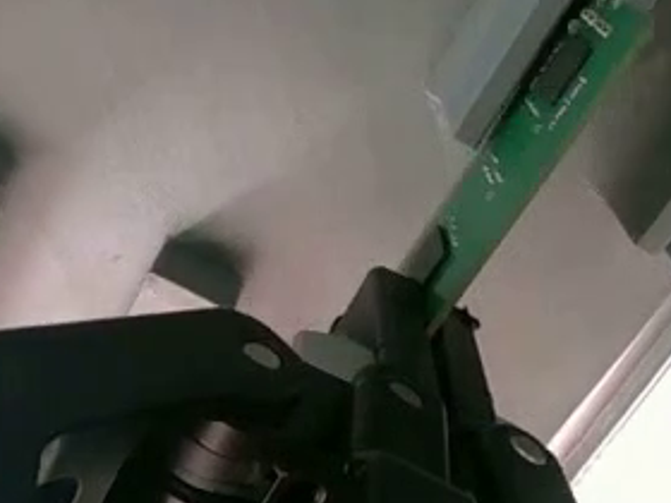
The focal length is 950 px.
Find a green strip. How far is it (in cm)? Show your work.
Position in the image: (547, 116)
Endpoints: (426, 283), (623, 2)
Size in pixels = √((623 − 426)² + (283 − 2)²) = 343 px
Real size ≈ 5.2 cm
Distance = focal length × real size / size in pixels = 950 × 5.2 / 343 = 14.4 cm
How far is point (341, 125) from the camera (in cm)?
16.8
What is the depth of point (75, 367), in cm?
9.8
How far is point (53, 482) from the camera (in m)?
0.095
